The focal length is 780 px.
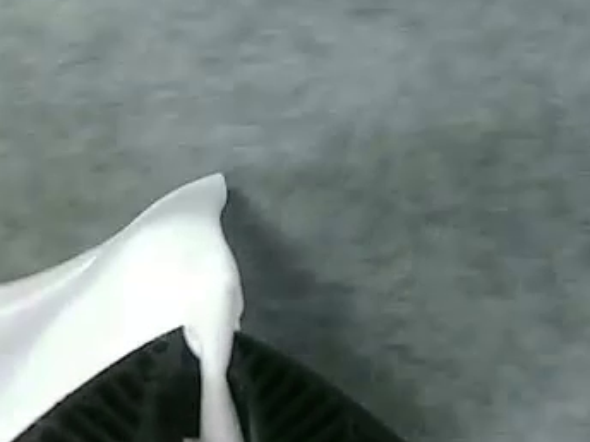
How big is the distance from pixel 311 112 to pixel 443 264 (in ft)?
0.182

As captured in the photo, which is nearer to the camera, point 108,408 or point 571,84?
point 108,408

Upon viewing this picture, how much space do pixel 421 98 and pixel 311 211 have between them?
0.043m

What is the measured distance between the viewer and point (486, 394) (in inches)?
8.33

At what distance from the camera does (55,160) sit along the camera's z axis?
22.7 centimetres

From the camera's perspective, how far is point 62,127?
22.7 centimetres

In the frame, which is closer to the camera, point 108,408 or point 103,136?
point 108,408

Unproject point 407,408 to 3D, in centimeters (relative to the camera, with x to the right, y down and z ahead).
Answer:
(3.1, 5.1, 21.4)

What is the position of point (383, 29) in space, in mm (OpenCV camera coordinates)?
(24, -52, 216)

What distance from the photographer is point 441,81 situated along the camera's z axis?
0.701ft

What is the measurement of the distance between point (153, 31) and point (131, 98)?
2.0 centimetres

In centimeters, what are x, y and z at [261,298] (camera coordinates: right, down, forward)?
(-0.9, 2.2, 21.9)

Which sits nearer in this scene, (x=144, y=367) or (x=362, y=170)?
(x=144, y=367)

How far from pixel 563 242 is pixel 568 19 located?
58mm

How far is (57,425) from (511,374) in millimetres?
141

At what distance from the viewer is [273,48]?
21.9 centimetres

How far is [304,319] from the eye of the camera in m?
0.218

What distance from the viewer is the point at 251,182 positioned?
0.721 ft

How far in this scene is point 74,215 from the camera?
0.742 feet

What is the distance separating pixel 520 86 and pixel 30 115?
13.9 centimetres

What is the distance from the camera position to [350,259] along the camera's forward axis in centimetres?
21.6
